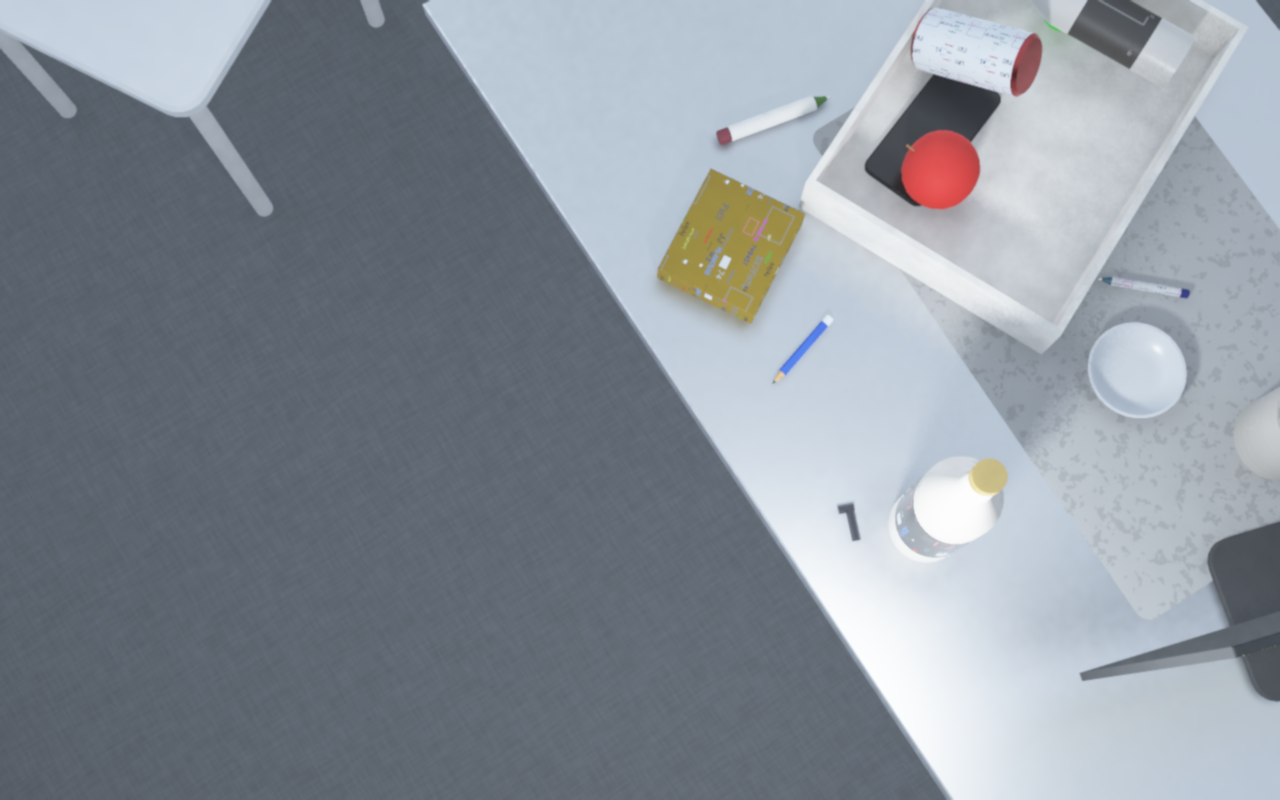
Input: What is the distance between the camera and the can at 976,51, in m?
Output: From the lens, the can at 976,51 is about 1.61 m away.
Input: Does the spot at pixel 937,22 or the bottle at 948,507 sit farther from the camera?
Output: Of the spot at pixel 937,22 and the bottle at 948,507, the one farther from the camera is the spot at pixel 937,22.
Input: Not the pixel distance, the real one: how far is the can at 976,51 from the bottle at 948,507, in m?
Output: Measured in 3D, the distance from the can at 976,51 to the bottle at 948,507 is 0.50 m.
